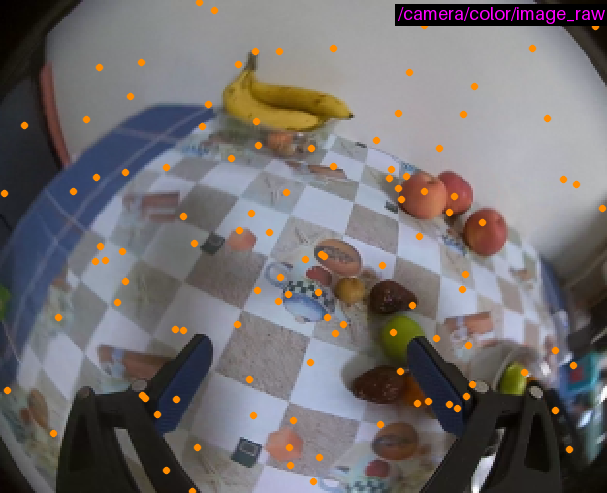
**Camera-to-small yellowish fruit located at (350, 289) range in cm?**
About 21.0 cm

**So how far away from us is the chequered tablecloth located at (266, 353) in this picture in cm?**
About 18.5 cm

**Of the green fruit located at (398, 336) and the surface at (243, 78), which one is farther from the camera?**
The surface at (243, 78)

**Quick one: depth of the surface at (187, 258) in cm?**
About 21.5 cm

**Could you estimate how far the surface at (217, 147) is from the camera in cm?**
About 31.9 cm

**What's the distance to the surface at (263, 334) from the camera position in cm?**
About 19.4 cm

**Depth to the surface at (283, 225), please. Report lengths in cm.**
About 25.6 cm

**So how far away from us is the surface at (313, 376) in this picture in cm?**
About 18.2 cm

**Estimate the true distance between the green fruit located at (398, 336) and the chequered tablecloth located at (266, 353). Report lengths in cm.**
About 11.4 cm

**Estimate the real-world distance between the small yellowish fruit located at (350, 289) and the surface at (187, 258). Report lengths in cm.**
About 16.3 cm

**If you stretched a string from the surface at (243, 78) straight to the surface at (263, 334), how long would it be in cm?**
About 38.8 cm

